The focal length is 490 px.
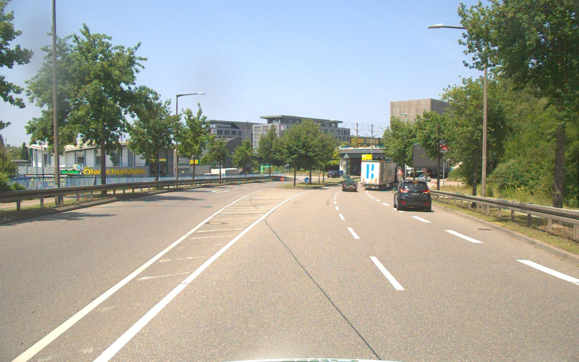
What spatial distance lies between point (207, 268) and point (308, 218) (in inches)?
425

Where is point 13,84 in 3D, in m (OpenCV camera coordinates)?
(-9.66, -3.05, 16.73)

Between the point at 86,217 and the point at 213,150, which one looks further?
the point at 213,150

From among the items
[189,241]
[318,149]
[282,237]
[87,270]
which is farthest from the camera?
[318,149]

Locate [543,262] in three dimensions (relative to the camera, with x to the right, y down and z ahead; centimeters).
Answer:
(489, 158, 955)

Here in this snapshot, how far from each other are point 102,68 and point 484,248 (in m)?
22.7

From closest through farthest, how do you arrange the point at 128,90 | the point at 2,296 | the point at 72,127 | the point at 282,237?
the point at 2,296 → the point at 282,237 → the point at 72,127 → the point at 128,90

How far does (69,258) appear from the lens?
897 centimetres

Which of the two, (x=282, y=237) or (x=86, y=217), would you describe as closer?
(x=282, y=237)

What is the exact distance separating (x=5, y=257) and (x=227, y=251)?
4181 millimetres

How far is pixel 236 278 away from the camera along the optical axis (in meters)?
7.51

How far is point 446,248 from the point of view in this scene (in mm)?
11147

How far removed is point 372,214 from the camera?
868 inches

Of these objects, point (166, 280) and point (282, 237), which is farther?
point (282, 237)

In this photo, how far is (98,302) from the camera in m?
5.94

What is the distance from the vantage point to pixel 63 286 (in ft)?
22.4

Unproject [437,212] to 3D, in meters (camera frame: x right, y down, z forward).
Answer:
(7.35, 1.67, 24.96)

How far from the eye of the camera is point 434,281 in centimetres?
743

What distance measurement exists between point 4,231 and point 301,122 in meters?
64.9

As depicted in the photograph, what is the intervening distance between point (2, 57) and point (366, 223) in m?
13.0

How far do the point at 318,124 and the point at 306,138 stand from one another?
15.1 meters

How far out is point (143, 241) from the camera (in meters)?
11.5

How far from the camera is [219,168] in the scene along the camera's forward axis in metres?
65.2
